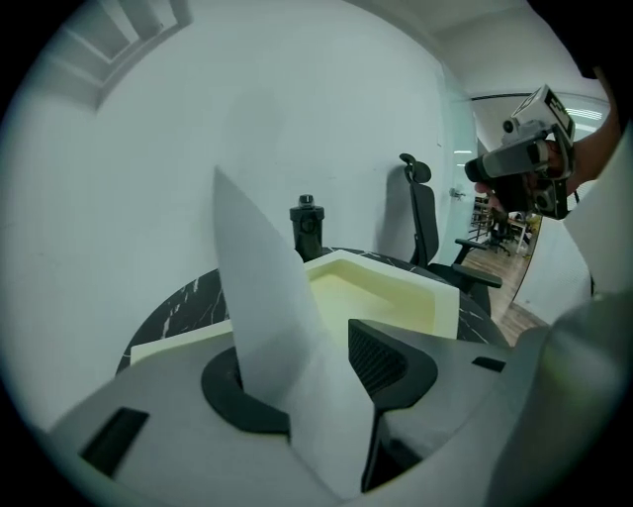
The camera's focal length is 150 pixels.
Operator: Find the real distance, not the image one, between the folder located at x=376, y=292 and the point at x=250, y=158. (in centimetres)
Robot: Approximately 71 centimetres.
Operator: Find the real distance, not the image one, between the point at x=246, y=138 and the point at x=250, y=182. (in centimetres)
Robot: Approximately 20 centimetres.
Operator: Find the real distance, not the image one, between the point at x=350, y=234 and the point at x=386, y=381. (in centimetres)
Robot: Approximately 89 centimetres.
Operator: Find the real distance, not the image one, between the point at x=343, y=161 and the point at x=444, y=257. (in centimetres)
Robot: Approximately 148 centimetres.
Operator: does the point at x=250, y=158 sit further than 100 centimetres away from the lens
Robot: No.
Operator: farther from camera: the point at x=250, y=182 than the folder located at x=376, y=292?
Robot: Yes.
